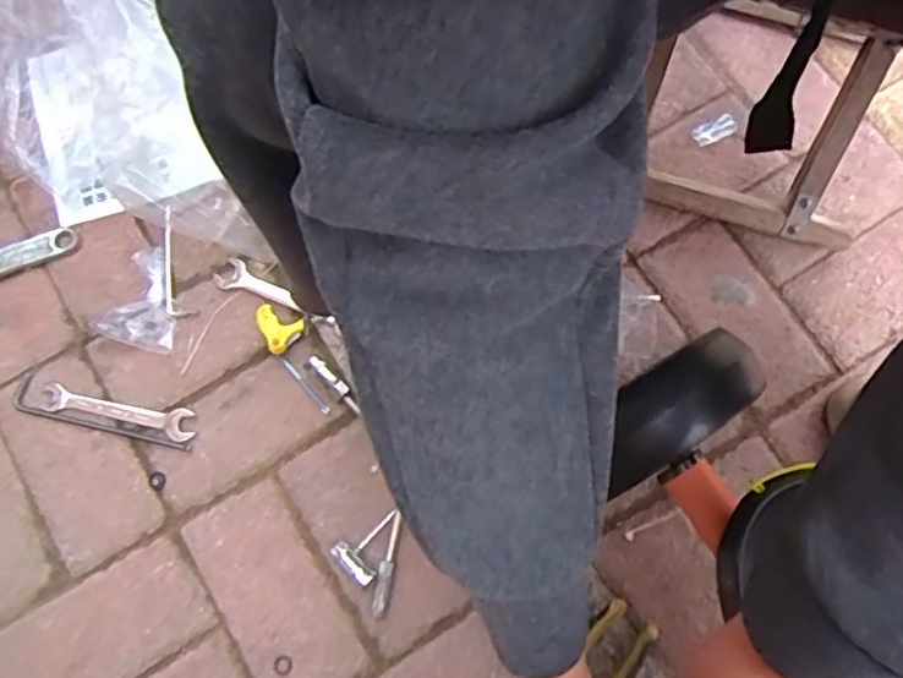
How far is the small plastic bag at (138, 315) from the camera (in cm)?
66.8
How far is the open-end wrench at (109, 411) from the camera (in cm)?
64.6
